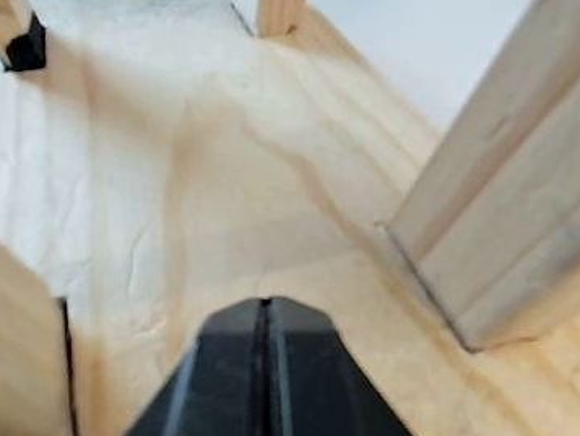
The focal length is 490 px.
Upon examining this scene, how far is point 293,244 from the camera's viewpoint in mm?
124

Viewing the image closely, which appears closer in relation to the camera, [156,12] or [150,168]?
[150,168]

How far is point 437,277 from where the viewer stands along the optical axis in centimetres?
11.4

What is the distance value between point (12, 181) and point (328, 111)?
0.323ft

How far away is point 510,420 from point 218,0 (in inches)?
7.86

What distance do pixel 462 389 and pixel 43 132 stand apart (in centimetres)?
13.5

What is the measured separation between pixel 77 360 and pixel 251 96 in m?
0.108

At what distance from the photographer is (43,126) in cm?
15.2

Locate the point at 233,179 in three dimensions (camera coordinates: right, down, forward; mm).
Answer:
(-16, -10, 140)

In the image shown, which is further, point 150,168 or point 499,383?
point 150,168

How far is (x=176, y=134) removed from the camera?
0.505 ft

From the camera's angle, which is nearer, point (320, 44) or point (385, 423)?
point (385, 423)

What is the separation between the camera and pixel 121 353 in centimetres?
9.7

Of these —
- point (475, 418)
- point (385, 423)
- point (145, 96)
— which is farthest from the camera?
point (145, 96)

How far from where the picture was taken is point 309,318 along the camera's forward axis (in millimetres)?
76

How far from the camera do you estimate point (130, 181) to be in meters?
0.136

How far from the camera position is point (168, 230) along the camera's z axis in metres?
0.124

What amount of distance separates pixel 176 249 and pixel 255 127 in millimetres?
56

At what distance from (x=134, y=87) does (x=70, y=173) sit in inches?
1.88

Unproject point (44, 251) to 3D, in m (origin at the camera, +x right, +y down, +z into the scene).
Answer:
(-0.059, 0.008, 0.115)

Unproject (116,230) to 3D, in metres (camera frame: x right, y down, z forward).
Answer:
(-0.044, 0.003, 0.122)

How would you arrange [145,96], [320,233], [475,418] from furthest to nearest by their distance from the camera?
[145,96] > [320,233] > [475,418]

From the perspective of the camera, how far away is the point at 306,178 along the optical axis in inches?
5.65
